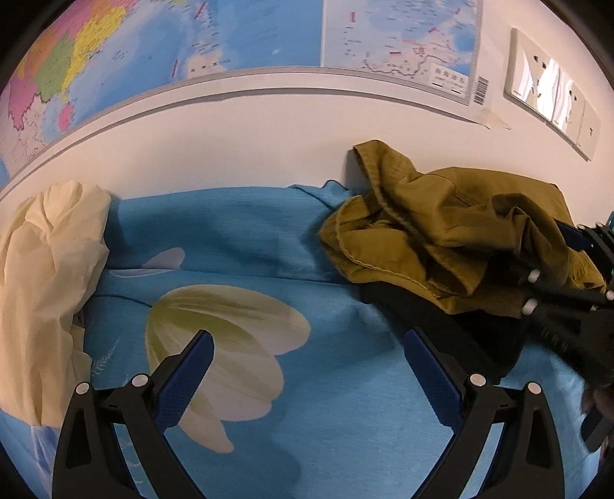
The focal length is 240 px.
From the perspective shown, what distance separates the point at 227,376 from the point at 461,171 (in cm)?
25.6

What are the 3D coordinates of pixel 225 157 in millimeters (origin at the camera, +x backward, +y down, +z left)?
(-203, -99, 79)

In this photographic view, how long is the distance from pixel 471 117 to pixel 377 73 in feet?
0.34

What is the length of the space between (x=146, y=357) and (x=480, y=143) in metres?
0.37

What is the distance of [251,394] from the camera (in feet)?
0.46

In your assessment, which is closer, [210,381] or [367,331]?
[210,381]

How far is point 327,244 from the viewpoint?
19.0cm

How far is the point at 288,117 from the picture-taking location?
17.6 centimetres

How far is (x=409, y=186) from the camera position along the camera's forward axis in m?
0.16

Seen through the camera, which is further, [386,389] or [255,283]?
[255,283]

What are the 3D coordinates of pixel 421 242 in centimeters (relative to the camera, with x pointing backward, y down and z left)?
(-15.3, -1.3, -8.1)

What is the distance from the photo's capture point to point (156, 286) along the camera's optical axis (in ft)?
0.62

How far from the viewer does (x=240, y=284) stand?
0.656ft

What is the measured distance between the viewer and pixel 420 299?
0.16 metres

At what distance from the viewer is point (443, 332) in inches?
5.69

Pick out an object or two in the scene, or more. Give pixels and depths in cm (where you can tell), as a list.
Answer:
- blue flowered bedsheet [238,246]: 22.2 cm
- map [192,42]
- black garment [441,326]: 14.6 cm
- jacket [453,238]: 14.0 cm
- cream cloth [42,276]

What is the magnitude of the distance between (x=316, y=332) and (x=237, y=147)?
17.7cm
